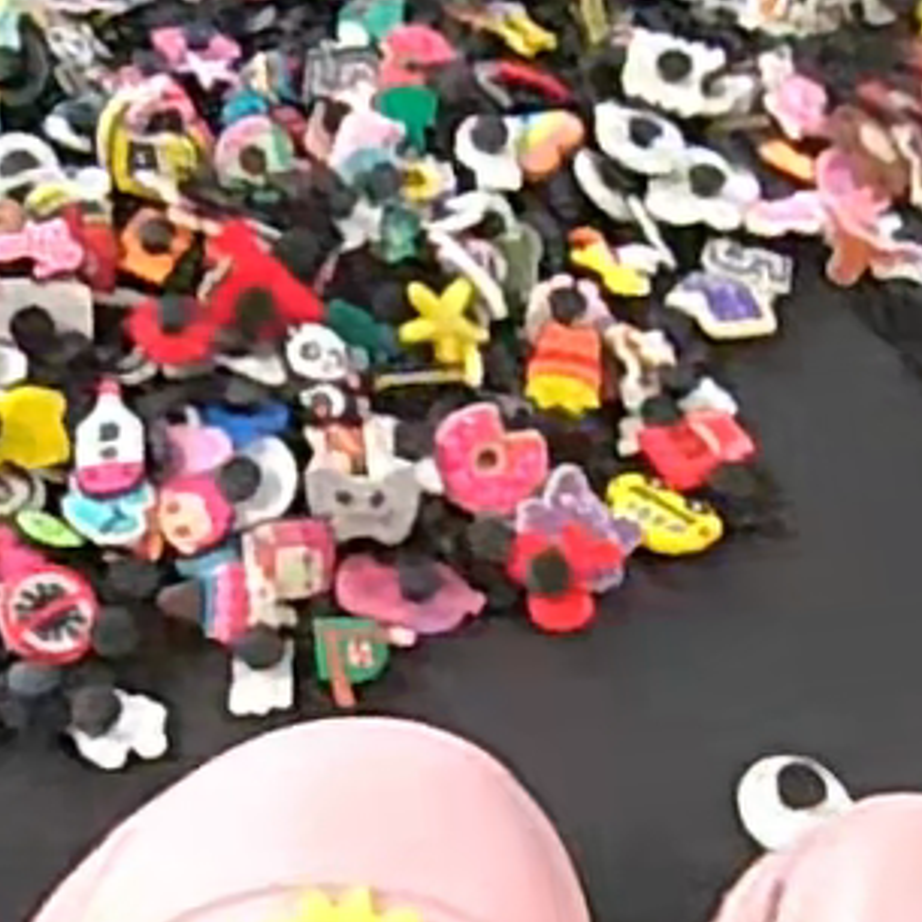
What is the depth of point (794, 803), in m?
0.396
